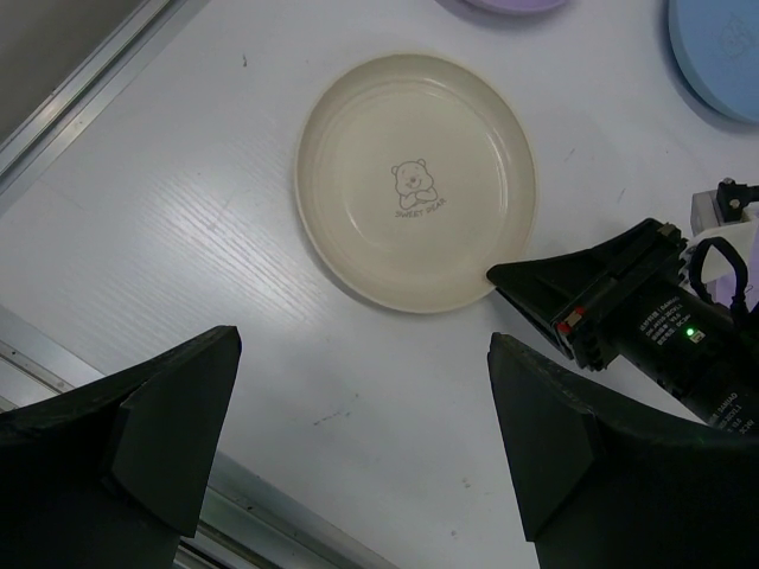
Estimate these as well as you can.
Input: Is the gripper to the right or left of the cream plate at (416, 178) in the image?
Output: left
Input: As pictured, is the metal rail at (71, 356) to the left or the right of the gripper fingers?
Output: left
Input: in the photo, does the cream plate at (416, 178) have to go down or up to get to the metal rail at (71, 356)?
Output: down
